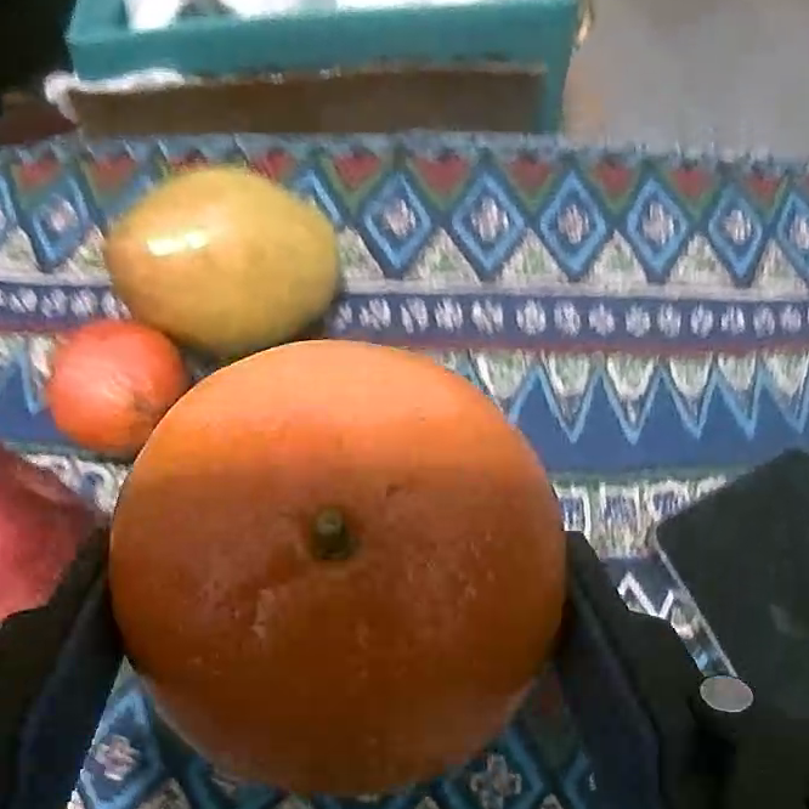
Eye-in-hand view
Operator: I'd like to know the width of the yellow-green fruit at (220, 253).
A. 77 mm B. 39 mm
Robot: A
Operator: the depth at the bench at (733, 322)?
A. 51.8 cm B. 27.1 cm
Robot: B
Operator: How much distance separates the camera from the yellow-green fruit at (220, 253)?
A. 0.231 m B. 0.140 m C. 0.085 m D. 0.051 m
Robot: A
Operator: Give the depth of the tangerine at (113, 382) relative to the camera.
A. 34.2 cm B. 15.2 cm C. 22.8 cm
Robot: C
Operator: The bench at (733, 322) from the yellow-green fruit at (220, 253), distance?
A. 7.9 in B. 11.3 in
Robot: A
